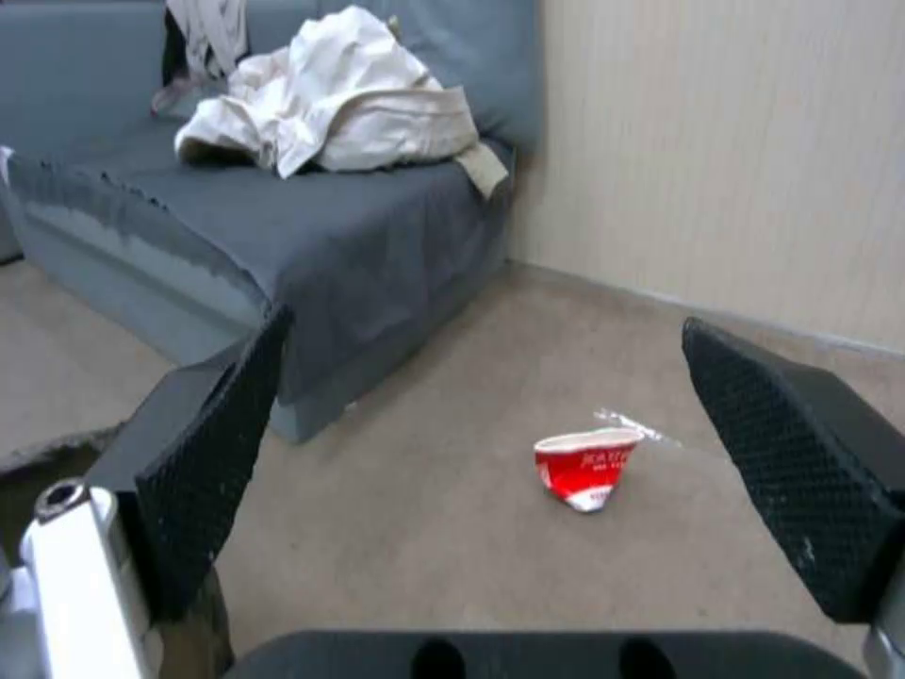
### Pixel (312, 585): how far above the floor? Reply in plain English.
It's 0.0 inches up.

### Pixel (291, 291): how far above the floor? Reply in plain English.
It's 9.3 inches up.

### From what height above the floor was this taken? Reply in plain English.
The camera is at 19.1 inches.

